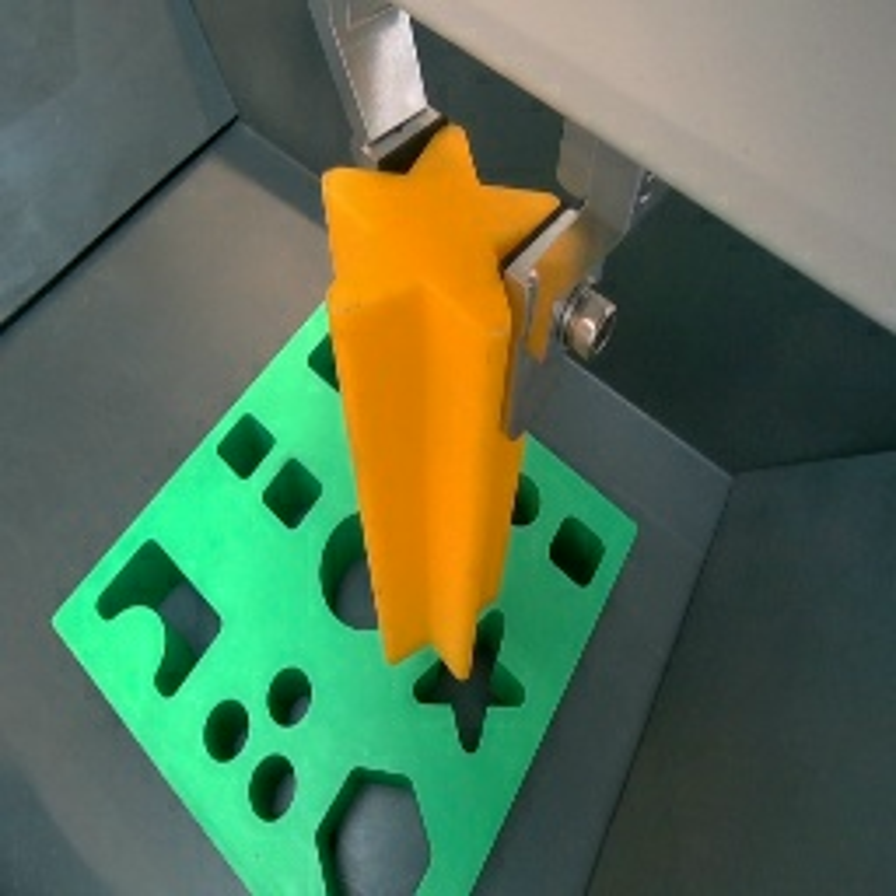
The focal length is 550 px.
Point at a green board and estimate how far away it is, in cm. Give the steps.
Pixel: (239, 659)
Endpoints: (173, 483), (524, 773)
Apparent span = √((524 − 173)² + (773 − 483)²) = 455 px
Physical span ≈ 22.7 cm
Depth = focal length × physical span / apparent span = 550 × 22.7 / 455 = 27.4 cm
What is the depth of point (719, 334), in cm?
34.7
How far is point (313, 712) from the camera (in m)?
0.271
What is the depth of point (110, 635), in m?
0.282
